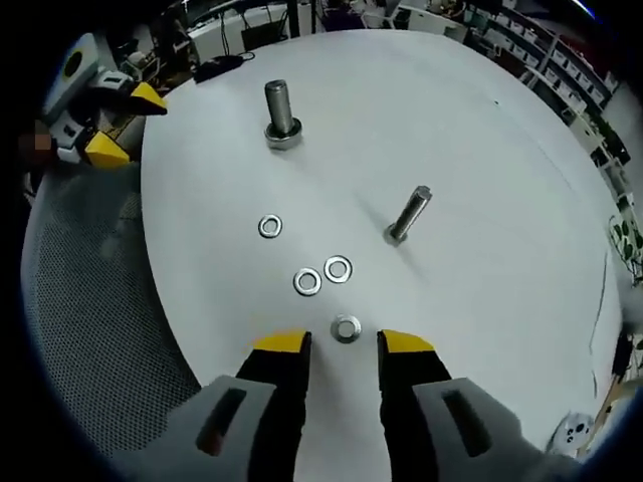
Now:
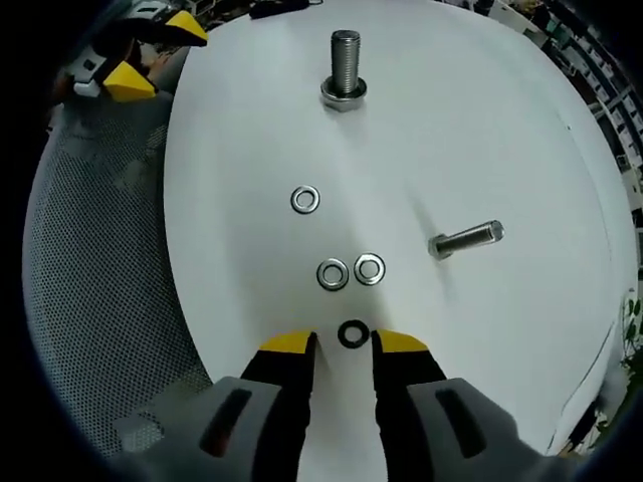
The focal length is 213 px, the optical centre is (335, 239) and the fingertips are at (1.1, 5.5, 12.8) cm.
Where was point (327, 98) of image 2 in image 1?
[271, 141]
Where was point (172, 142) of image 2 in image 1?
[146, 203]
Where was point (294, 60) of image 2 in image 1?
[238, 114]
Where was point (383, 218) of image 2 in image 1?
[338, 225]
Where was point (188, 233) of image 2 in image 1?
[174, 279]
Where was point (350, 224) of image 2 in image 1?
[310, 237]
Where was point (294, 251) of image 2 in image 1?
[268, 270]
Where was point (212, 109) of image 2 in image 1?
[177, 169]
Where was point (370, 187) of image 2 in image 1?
[321, 203]
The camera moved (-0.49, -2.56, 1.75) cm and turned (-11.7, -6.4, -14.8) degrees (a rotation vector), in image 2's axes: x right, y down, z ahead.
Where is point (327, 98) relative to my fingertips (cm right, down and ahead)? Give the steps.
Match in image 1: (271, 141)
Lens distortion: too large to triangulate
Estimated depth ≈ 14.0 cm
Right of the camera ≈ -0.6 cm
Down from the camera ≈ -11.0 cm
Offset = (right, down, depth) − fingertips = (-0.6, -11.0, 14.0) − (1.1, 5.5, 12.8) = (-1.7, -16.5, 1.2) cm
Would the fingertips close on that exact spot? no
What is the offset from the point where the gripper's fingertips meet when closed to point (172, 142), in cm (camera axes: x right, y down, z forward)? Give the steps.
Match in image 1: (146, 203)
Lens distortion: too large to triangulate
Estimated depth ≈ 15.5 cm
Right of the camera ≈ -17.0 cm
Down from the camera ≈ -10.2 cm
Offset = (right, down, depth) − fingertips = (-17.0, -10.2, 15.5) − (1.1, 5.5, 12.8) = (-18.1, -15.7, 2.7) cm
Would the fingertips close on that exact spot? no
